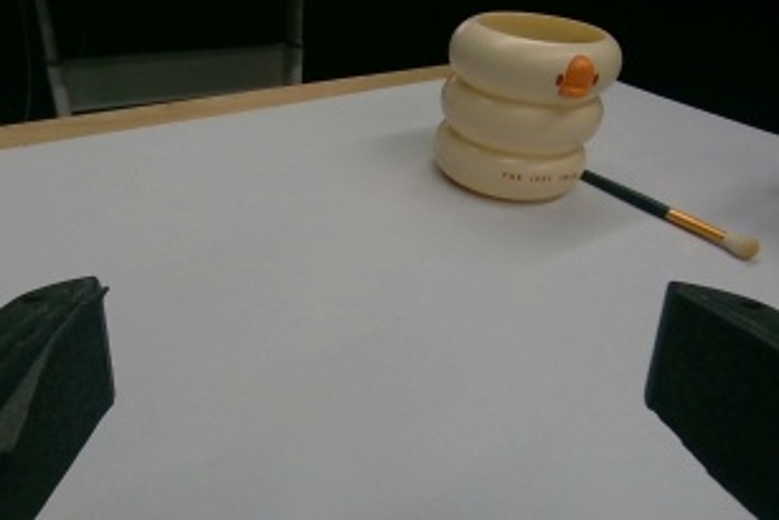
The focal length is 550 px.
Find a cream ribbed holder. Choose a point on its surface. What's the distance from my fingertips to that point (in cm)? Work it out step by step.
Where the fingertips would meet: pixel (372, 308), depth ≈ 11.4 cm
Cream ribbed holder: pixel (536, 62), depth ≈ 30.5 cm
Forward = object depth − fingertip depth = 30.5 − 11.4 = 19.1 cm
Right of the fingertips ≈ 10.8 cm
Down from the fingertips ≈ -12.5 cm
Total distance = √(forward² + right² + down²) = √(19.1² + 10.8² + (-12.5)²) = 25.3 cm
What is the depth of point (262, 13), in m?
1.733
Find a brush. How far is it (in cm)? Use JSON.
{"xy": [742, 244], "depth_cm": 32.2}
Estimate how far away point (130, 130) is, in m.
0.417
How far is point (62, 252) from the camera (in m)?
0.285
